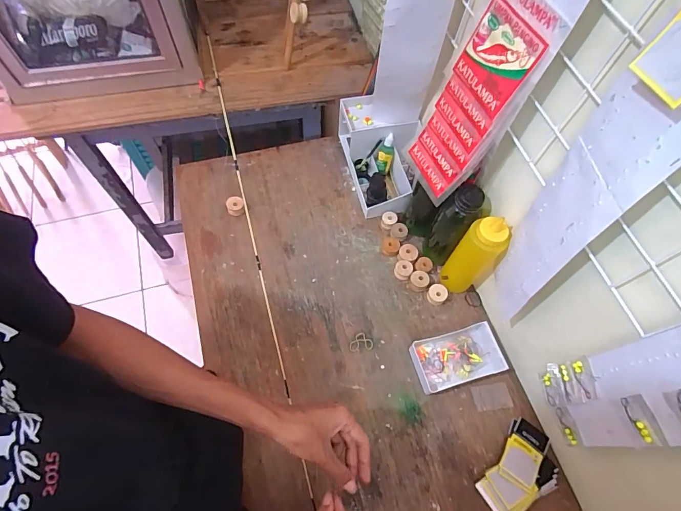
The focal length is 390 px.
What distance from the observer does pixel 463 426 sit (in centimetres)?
61.5

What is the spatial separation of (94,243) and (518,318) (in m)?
1.54

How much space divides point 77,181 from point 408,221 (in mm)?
1571

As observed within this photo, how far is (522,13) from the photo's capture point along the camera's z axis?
417 mm

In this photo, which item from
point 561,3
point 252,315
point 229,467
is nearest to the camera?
point 561,3

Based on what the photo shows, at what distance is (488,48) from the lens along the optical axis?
45.9 cm

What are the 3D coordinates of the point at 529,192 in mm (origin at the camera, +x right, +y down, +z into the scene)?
(276, -92, 565)

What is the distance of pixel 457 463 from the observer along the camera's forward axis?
587mm

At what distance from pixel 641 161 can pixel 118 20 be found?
89.9 cm

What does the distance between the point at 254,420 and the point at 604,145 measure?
451 millimetres

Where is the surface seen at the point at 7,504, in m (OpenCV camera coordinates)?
(-0.191, 0.143, 0.223)

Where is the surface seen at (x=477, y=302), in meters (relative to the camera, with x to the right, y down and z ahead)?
(0.251, 0.086, 0.709)

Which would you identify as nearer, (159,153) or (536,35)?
(536,35)

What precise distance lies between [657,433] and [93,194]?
6.454ft

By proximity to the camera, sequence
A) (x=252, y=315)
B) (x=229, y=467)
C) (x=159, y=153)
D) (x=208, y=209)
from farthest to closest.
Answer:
(x=159, y=153)
(x=208, y=209)
(x=252, y=315)
(x=229, y=467)

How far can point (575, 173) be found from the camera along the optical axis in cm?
41.1

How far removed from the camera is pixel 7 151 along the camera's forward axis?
58.62 inches

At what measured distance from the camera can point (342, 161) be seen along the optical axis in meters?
0.84

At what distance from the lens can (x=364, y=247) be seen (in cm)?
75.0

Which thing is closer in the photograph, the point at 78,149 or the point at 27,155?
the point at 78,149

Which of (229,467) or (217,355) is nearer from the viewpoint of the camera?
(229,467)

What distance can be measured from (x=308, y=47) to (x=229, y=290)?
0.58 m

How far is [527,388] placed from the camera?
0.63 metres
